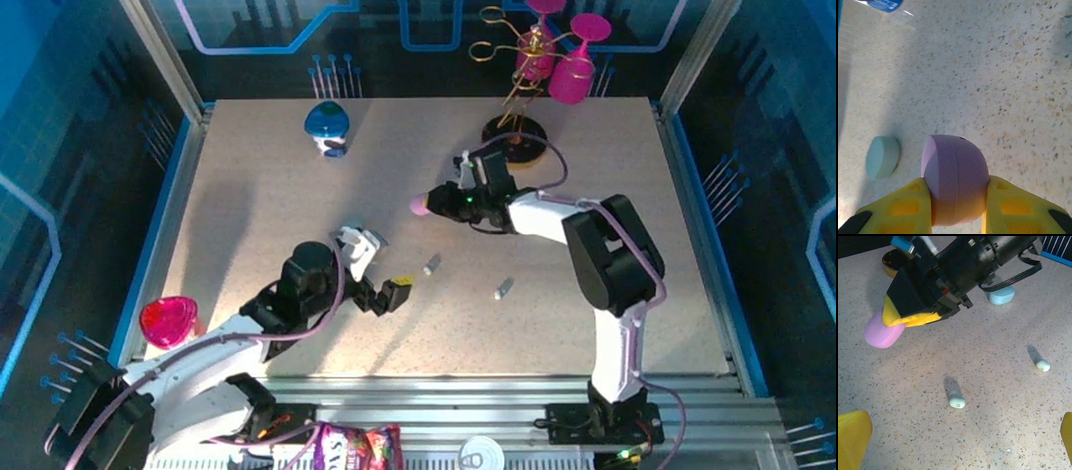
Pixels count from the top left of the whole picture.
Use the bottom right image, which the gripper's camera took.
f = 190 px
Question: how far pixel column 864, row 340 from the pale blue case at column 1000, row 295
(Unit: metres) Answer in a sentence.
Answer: distance from pixel column 864, row 340 to the pale blue case at column 1000, row 295 is roughly 0.269 m

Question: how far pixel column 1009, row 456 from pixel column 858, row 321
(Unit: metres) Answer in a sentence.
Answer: distance from pixel column 1009, row 456 to pixel column 858, row 321 is roughly 0.322 m

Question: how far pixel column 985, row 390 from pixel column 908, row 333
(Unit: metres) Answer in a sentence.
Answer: distance from pixel column 985, row 390 to pixel column 908, row 333 is roughly 0.165 m

